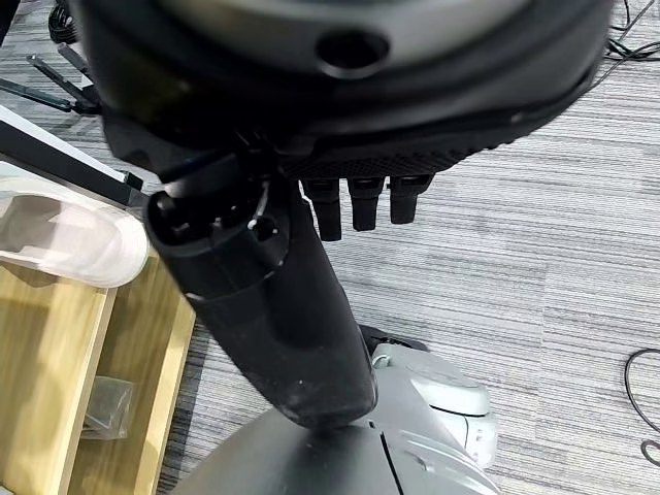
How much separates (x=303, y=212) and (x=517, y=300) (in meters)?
0.57

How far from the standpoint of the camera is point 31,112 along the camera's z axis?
0.79m

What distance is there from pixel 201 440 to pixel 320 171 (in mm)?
655

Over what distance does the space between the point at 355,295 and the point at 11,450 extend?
48.9cm

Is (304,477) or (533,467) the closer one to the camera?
(304,477)

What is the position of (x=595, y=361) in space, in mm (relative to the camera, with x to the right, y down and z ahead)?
(424, 166, 495)

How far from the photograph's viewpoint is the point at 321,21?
3.9 centimetres

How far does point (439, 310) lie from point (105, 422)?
0.56 metres

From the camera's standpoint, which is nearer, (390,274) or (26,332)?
(26,332)

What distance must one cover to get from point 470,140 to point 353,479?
9.4 centimetres

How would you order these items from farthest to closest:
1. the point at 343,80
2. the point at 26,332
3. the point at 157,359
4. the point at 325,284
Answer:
1. the point at 157,359
2. the point at 26,332
3. the point at 325,284
4. the point at 343,80

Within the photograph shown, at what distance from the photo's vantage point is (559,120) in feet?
1.90

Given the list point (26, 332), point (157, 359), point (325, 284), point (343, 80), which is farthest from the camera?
point (157, 359)

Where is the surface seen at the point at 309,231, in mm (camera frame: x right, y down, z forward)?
(-4, -6, 73)

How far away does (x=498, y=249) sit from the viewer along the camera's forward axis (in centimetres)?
55.2

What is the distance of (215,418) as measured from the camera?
1.874 feet

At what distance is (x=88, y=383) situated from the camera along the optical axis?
1.159 feet

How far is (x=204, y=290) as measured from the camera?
63 mm

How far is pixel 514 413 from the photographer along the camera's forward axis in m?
0.50

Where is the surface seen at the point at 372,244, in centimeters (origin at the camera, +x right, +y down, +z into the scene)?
(8.3, -2.4, 58.7)

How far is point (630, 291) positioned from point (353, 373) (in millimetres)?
634

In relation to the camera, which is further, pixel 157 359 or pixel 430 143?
pixel 157 359

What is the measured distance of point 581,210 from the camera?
0.54 meters
